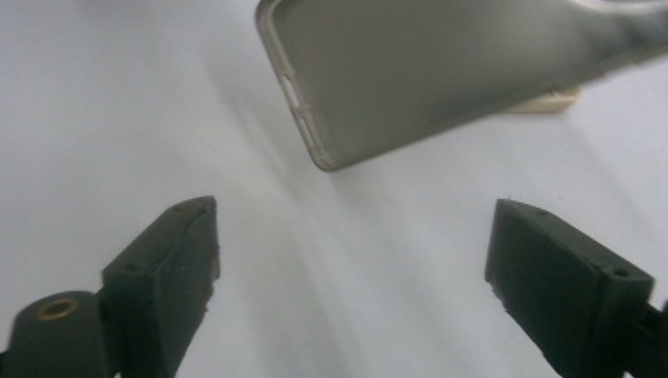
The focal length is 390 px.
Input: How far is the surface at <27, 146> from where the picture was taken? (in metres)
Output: approx. 0.162 m
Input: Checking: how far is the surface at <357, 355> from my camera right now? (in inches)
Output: approx. 6.4 in
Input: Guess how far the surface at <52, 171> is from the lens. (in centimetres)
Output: approx. 16.1 cm
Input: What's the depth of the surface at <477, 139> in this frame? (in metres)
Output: approx. 0.227 m
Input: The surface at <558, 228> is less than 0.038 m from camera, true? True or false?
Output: false
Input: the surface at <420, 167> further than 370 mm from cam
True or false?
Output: false
